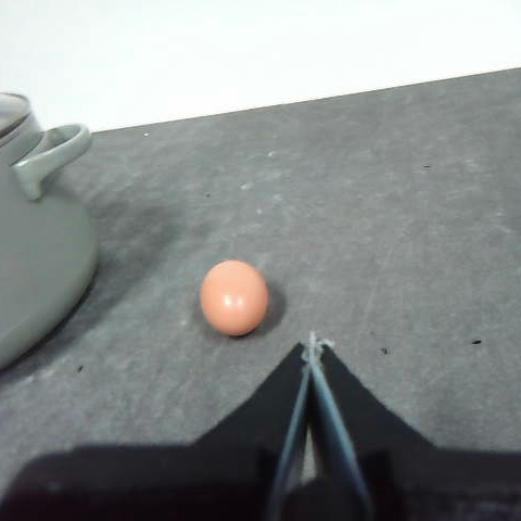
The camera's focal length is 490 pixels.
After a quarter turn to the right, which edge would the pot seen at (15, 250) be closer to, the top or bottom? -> top
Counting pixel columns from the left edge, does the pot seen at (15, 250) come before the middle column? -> yes
